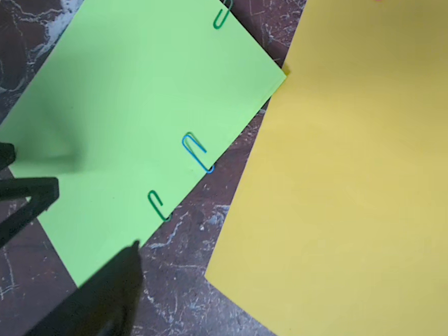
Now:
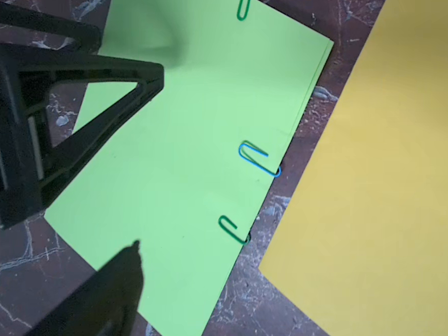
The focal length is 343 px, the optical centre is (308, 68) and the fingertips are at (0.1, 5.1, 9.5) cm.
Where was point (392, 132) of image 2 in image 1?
[314, 136]
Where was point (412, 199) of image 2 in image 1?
[334, 192]
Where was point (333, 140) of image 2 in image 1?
[264, 148]
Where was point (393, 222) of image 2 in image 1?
[320, 215]
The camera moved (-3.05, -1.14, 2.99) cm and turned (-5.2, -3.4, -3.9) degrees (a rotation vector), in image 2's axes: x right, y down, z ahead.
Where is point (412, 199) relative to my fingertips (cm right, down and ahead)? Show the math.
Match in image 1: (334, 192)
Lens distortion: small
Corrected for the turn = (334, 192) rotated by (5.2, 3.4, 3.9) degrees = (346, 161)
Disparity in x = 346 - 412 = -66 px
Pixels from centre = 346 - 308 = 38 px
Depth = (focal length * move right - pixels from centre * move ahead) / disparity = (343 * (-3.05) - 38 * 2.99) / (-66) = (-1046.15 - 113.62) / (-66) = -1159.77 / (-66) = 17.6 cm
Right of the camera: about 5.4 cm
Down from the camera: about 6.3 cm
From the fingertips = (right, down, depth) - fingertips = (5.4, 6.3, 17.6) - (0.1, 5.1, 9.5) = (5.3, 1.2, 8.1) cm
If I closed now, would that point be between the fingertips? no
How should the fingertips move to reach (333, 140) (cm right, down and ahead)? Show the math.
Match in image 1: (264, 148)
Lens distortion: small
Corrected for the turn = (264, 148) rotated by (5.2, 3.4, 3.9) degrees = (281, 113)
Disparity in x = 281 - 333 = -52 px
Pixels from centre = 281 - 308 = -27 px
Depth = (focal length * move right - pixels from centre * move ahead) / disparity = (343 * (-3.05) - (-27) * 2.99) / (-52) = (-1046.15 - (-80.73)) / (-52) = -965.42 / (-52) = 18.6 cm
Right of the camera: about 1.4 cm
Down from the camera: about 3.7 cm
From the fingertips = (right, down, depth) - fingertips = (1.4, 3.7, 18.6) - (0.1, 5.1, 9.5) = (1.3, -1.4, 9.1) cm
If I closed now, would that point be between the fingertips? no
